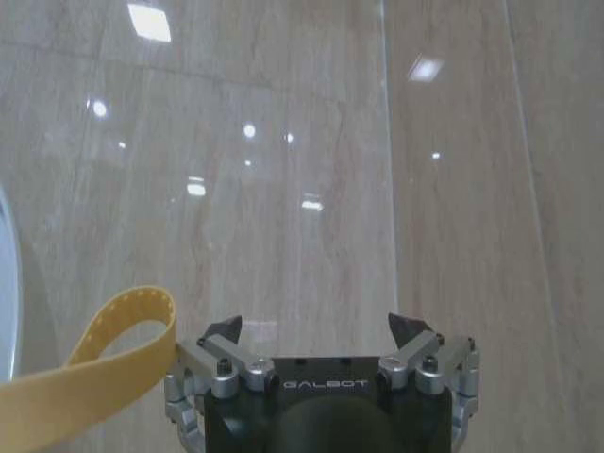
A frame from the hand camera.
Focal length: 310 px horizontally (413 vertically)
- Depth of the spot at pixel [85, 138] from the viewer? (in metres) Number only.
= 0.606
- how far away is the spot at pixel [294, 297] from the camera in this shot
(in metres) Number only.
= 0.618
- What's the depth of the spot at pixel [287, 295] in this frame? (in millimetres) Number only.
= 617
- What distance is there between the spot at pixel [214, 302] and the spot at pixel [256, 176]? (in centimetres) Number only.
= 21.5
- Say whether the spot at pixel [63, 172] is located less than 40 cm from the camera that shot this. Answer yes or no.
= no
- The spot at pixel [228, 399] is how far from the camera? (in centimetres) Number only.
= 11.8
